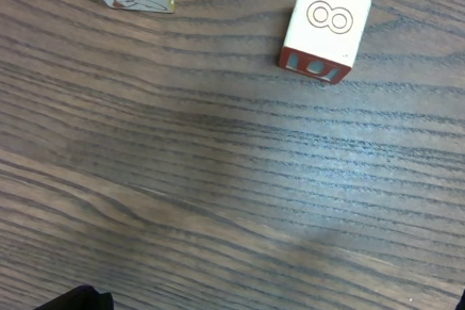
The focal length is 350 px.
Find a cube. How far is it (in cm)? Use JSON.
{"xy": [329, 17], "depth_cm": 14.2}
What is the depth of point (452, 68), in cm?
17.6
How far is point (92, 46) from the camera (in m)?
0.17
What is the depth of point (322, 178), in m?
0.17
